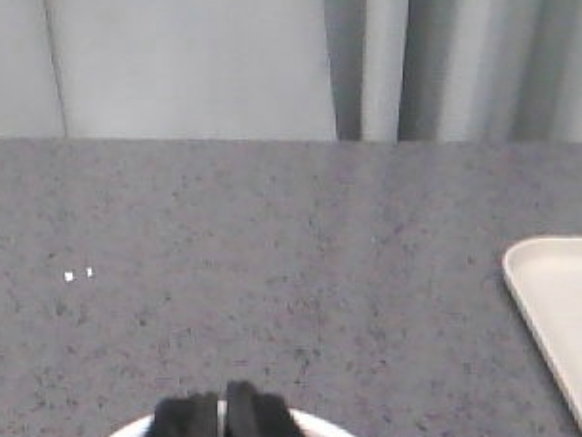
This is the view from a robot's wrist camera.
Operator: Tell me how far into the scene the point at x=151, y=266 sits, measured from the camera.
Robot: 49.9 cm
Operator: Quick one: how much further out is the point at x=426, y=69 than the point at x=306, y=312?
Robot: 20.5 cm
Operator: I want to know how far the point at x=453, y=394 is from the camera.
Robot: 42.2 cm
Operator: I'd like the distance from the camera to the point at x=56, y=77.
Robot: 62.8 cm
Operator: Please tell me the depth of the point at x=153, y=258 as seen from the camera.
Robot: 50.7 cm
